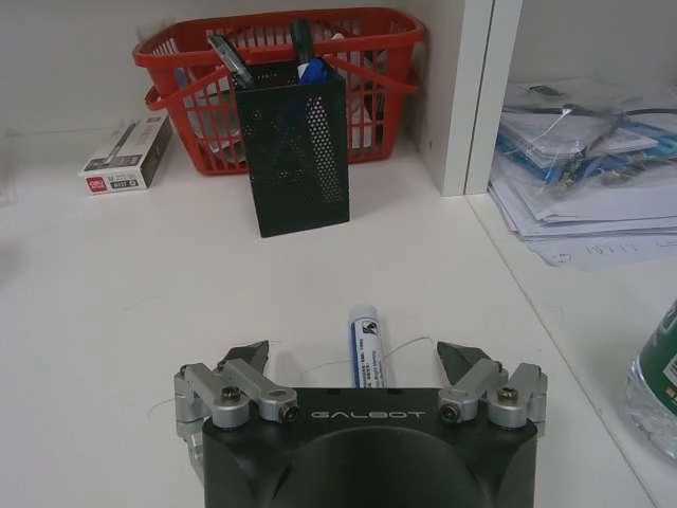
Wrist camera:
Question: With the upright divider at (465, 95) as zero, what's the depth of the small box at (128, 153) in m? Reply in plain English.
Answer: Along the viewing axis, the small box at (128, 153) lies beyond the upright divider at (465, 95) by 0.104m.

Question: Depth check: is the red basket at (280, 54) in front of the spot at (586, 34) from the camera's point of view?
Answer: Yes.

Question: The blue-and-white pen at (365, 343) vs the spot at (388, 149): is the first one nearer the camera?
Answer: Yes.

Question: Can you estimate how far the red basket at (280, 54) is from the spot at (586, 34) in m? Reply in plain English.
Answer: The estimated distance from the red basket at (280, 54) to the spot at (586, 34) is 0.411m.

Question: please estimate depth for the spot at (650, 80)
In m, please. Reply in plain English.
Answer: The camera is separated from the spot at (650, 80) by 0.538m.

